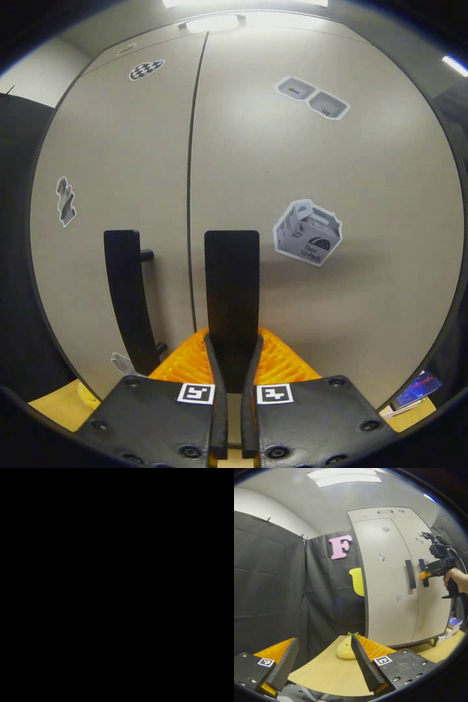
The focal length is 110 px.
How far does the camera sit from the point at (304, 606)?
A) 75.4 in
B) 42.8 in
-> B)
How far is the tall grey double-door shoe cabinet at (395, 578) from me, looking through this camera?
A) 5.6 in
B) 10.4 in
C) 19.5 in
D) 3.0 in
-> C)
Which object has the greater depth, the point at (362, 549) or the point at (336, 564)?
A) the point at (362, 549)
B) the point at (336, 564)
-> B)
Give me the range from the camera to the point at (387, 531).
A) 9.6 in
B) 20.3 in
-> B)
